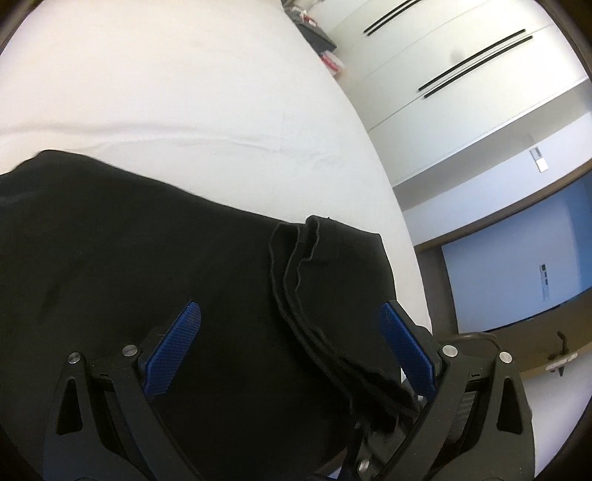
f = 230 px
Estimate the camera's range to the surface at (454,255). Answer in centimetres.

182.5 centimetres

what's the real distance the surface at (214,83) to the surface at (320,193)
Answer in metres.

0.231 metres

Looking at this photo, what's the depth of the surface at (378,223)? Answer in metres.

0.394 metres

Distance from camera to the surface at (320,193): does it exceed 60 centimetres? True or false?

false

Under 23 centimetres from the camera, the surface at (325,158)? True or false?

false

